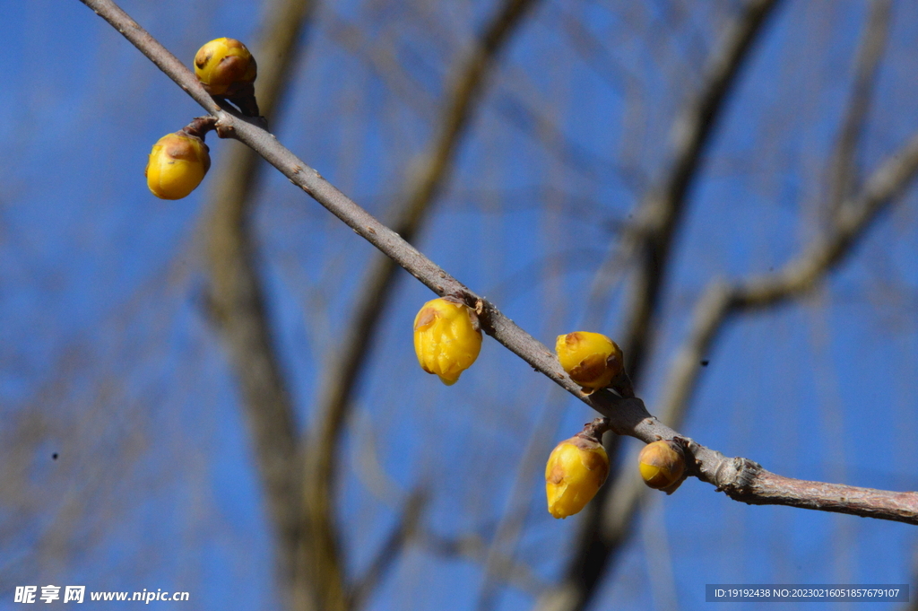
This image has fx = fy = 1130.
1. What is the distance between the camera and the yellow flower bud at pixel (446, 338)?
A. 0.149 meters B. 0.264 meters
A. 0.149 meters
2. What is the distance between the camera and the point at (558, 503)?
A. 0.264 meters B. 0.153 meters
B. 0.153 meters
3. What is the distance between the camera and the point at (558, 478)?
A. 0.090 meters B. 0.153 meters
B. 0.153 meters
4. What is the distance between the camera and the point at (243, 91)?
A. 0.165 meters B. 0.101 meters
A. 0.165 meters
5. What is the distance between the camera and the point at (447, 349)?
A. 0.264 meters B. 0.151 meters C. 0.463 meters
B. 0.151 meters
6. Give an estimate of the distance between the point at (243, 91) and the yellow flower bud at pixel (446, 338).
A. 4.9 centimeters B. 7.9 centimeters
A. 4.9 centimeters
